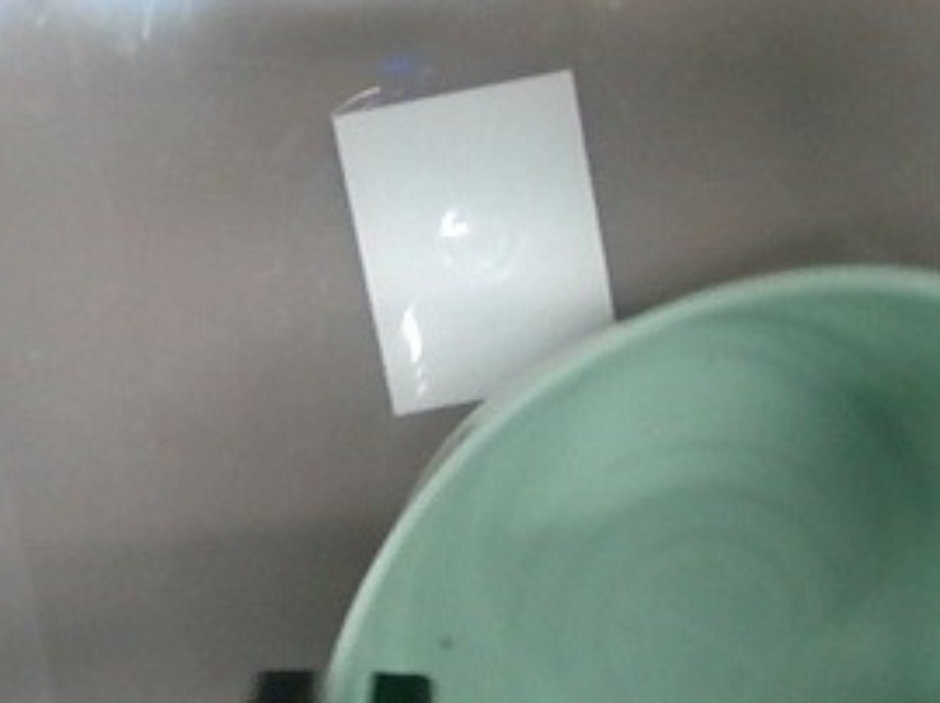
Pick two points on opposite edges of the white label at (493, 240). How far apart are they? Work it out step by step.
Physical span ≈ 3.6 cm
Edge pixels: (359, 267), (602, 220)
Span in pixels = sqrt((602 - 359)^2 + (267 - 220)^2) = 248 px
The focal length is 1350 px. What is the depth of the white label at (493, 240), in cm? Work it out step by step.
Depth = focal length * physical span / span in pixels = 1350 * 3.6 / 248 = 19.6 cm
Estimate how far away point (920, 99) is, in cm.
19.5
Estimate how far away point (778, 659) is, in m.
0.207
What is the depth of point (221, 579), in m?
0.210
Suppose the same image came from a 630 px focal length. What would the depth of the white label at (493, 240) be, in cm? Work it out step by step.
Depth = focal length * physical span / span in pixels = 630 * 3.6 / 248 = 9.1 cm
